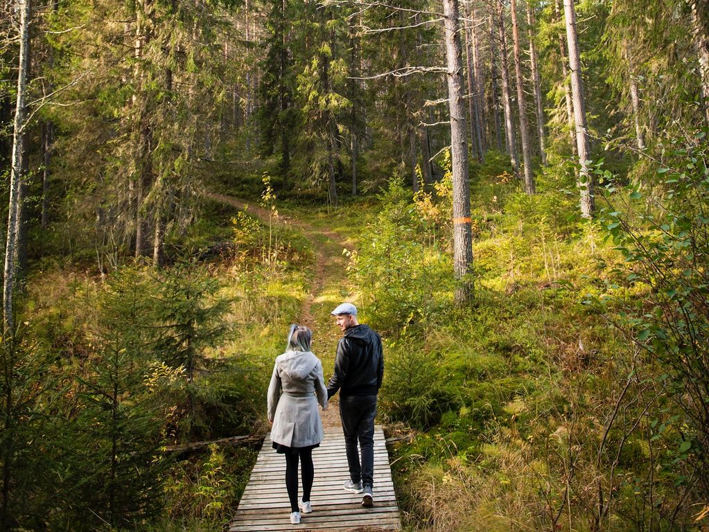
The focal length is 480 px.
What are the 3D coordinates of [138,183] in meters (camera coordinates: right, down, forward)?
(-6.50, -2.49, 14.41)

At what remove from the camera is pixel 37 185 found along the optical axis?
61.1 feet

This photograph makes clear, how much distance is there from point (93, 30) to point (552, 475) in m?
16.0

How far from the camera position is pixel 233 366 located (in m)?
7.21

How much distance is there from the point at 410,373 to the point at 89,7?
46.7 ft

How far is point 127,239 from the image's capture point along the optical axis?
14.9m

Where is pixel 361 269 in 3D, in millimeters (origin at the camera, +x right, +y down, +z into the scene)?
(161, 72, 11141)

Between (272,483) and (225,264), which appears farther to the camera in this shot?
(225,264)

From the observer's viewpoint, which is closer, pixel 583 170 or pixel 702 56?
pixel 583 170

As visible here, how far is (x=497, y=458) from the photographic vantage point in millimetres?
5320

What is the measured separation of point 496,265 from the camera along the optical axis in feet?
36.4

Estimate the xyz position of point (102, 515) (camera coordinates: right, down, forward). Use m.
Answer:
(-2.20, 2.18, 4.18)

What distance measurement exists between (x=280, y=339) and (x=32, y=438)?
6941mm

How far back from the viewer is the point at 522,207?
1251 cm

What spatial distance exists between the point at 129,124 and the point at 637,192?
1420 cm

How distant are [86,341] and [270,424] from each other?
232 inches

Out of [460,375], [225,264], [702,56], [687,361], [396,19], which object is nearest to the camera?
[687,361]

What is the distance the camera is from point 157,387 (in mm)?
6414

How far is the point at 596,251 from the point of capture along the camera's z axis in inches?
425

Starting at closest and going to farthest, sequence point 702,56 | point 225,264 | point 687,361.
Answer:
point 687,361 → point 702,56 → point 225,264

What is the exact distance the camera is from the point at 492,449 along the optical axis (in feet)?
17.9

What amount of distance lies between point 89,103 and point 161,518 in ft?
44.7

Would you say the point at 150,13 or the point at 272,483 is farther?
the point at 150,13
